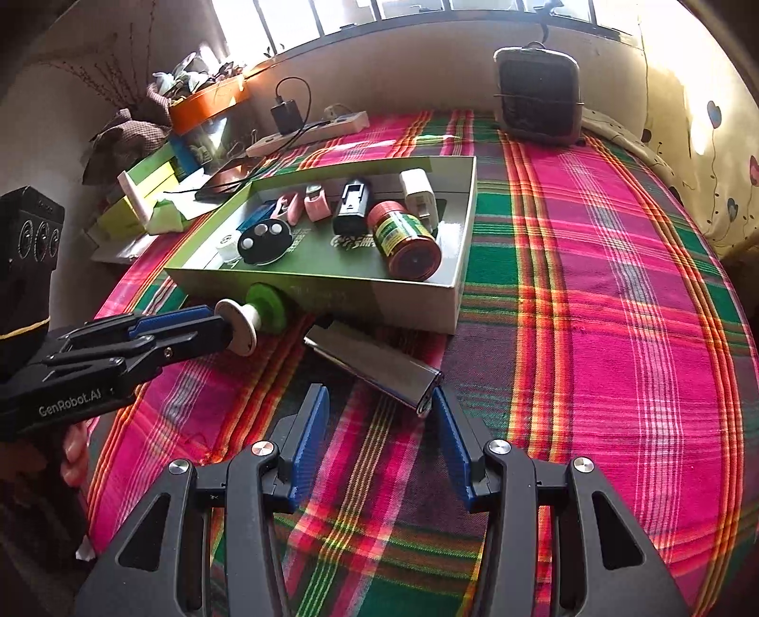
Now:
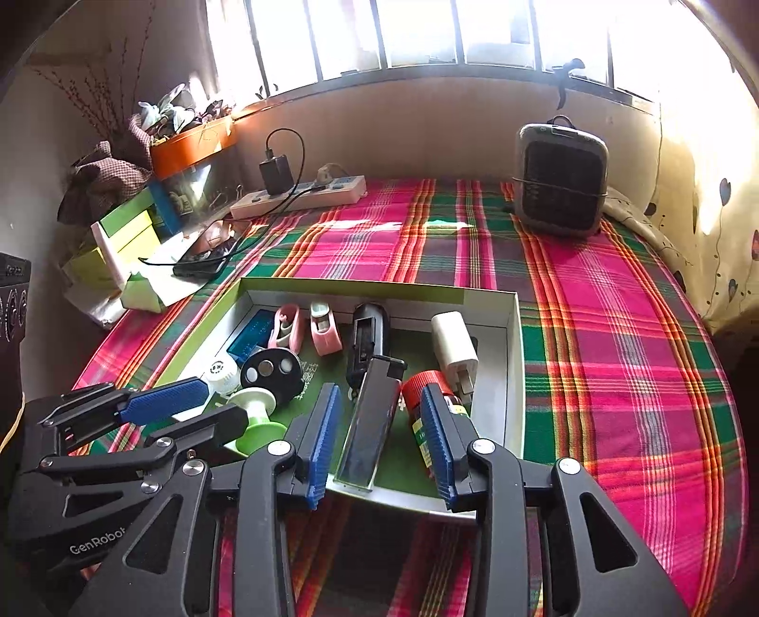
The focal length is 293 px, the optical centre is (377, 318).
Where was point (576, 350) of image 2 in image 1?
[544, 211]
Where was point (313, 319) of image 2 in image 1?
[307, 195]
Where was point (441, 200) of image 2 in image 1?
[434, 123]
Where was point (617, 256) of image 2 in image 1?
[600, 160]
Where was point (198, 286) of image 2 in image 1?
[217, 205]
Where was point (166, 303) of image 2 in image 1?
[188, 217]
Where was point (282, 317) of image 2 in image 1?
[284, 200]
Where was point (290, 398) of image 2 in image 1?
[282, 252]
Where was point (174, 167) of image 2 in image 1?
[193, 122]
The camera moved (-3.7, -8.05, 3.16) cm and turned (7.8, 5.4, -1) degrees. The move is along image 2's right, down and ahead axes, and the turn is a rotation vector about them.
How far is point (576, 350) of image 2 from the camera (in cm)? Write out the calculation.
Same point in image 1: (544, 211)
Lens distortion: too large to triangulate
Depth by eye ≈ 18.5 cm
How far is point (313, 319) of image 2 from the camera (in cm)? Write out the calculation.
Same point in image 1: (307, 195)
Lens distortion: too large to triangulate
Depth by eye ≈ 21.9 cm
